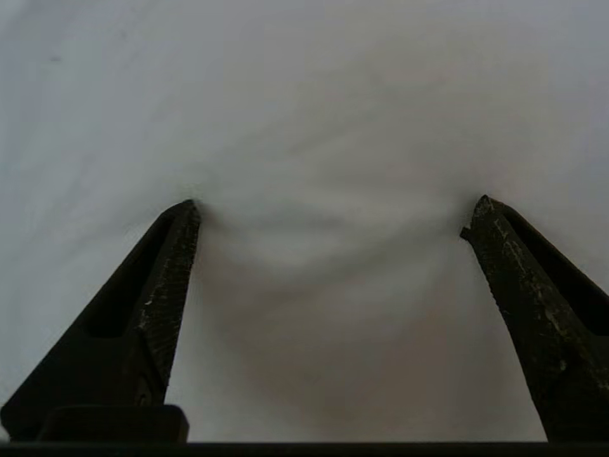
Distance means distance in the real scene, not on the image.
The spot at <325, 252> and the spot at <418, 77> are 2 in apart.
Relative to the camera, the white cloth at pixel <304, 127> sits at a depth of 5 in.
The range from the camera to the spot at <391, 109> is 5 in.
The camera sees the spot at <418, 77> at a depth of 5 in.
The z-distance from the camera to the spot at <172, 66> is 5 in.
